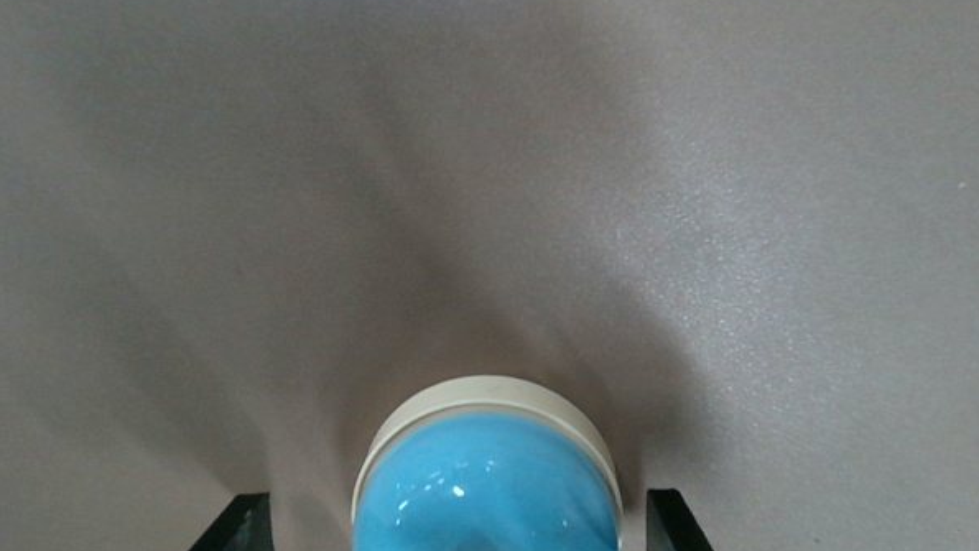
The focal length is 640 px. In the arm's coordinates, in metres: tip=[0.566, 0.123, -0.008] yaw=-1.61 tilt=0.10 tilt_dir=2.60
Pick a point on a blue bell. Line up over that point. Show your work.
Blue bell: at (489, 538)
Spot straight below the gripper: (458, 502)
Gap right in the image ≈ 0.010 m
Gap up in the image ≈ 0.016 m, ignoring height (the point only appears below the landing spot because of the viewpoint)
Image right, in the arm's axes = (cos(yaw), sin(yaw)) = (cos(-1.61), sin(-1.61)) = (-0.039, -0.999)
Image up, in the arm's axes = (-sin(yaw), cos(yaw)) = (0.999, -0.039)
Move = gap right × image right + gap up × image up = 0.010 × (-0.039, -0.999) + 0.016 × (0.999, -0.039) = (0.016, -0.011) m
Goal = tip + move = (0.566, 0.123) + (0.016, -0.011) = (0.582, 0.112) m
Distance to move = √(0.016² + (-0.011)²) = 0.019 m
Lined up before moving (within 0.02 m)? 0.019 < 0.02, so yes
